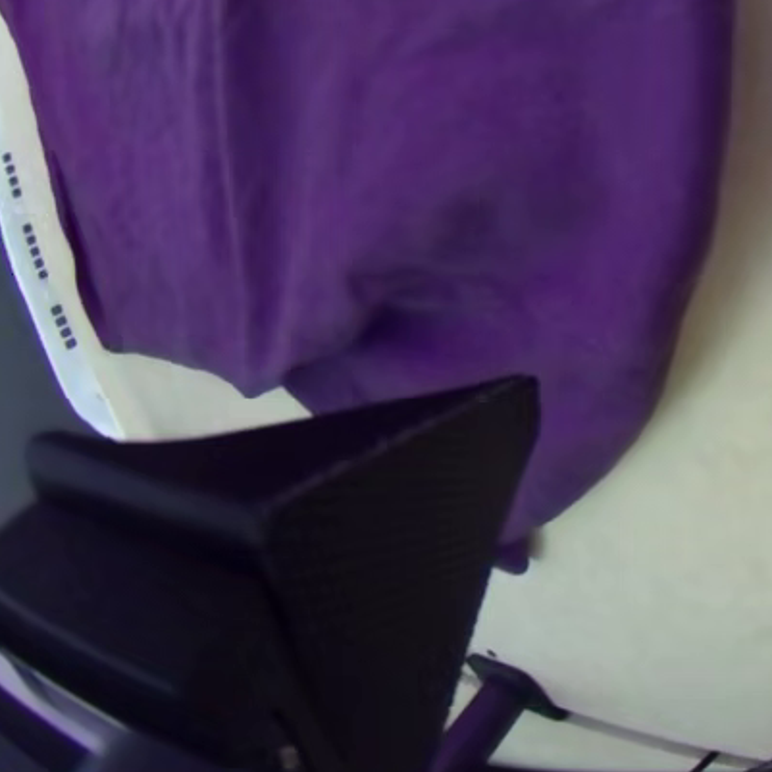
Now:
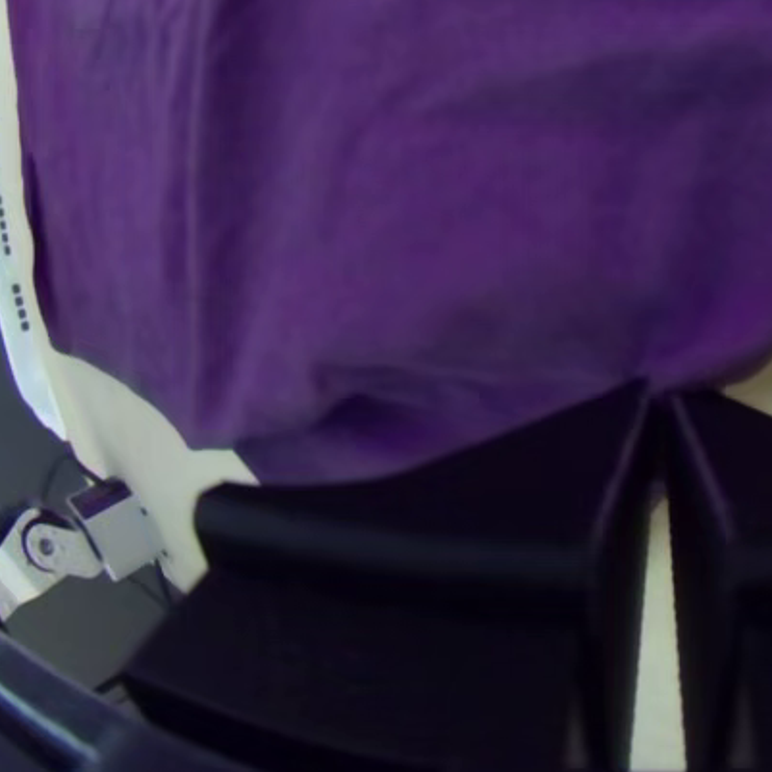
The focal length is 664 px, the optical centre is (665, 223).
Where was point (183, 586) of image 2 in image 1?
hidden
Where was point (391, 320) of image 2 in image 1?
[409, 226]
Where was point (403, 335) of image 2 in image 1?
[419, 237]
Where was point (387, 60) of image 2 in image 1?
[380, 14]
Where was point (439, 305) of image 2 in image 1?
[446, 204]
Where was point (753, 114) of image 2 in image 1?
[668, 9]
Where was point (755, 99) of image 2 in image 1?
out of view
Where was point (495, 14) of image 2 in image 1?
out of view
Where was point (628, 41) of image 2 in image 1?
out of view
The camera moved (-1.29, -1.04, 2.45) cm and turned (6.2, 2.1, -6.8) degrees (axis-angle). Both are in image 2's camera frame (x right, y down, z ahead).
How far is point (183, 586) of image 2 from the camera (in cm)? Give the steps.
Same point in image 1: hidden, so can't triangulate
Depth: about 37.3 cm
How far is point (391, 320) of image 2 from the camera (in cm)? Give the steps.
Same point in image 1: (409, 226)
Lens distortion: too large to triangulate
Depth: about 12.5 cm
